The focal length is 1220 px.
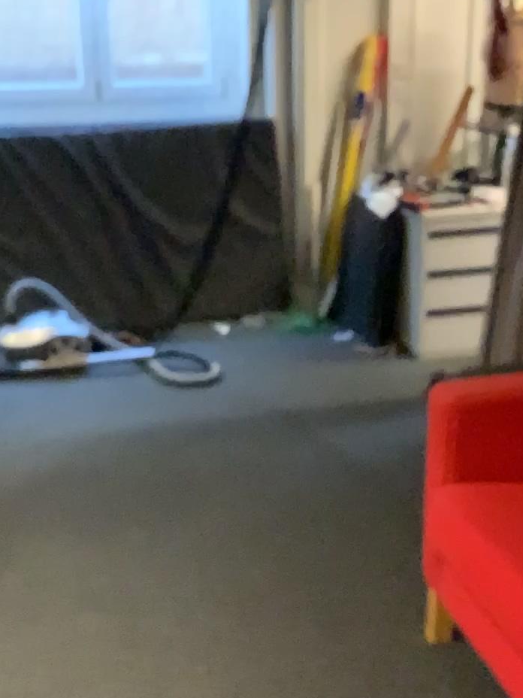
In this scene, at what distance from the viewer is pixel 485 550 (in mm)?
2385

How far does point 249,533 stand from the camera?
343 centimetres

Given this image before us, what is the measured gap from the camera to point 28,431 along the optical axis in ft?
13.9

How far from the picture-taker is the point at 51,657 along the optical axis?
110 inches

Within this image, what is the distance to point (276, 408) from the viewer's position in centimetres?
440

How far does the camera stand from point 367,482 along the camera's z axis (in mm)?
3763
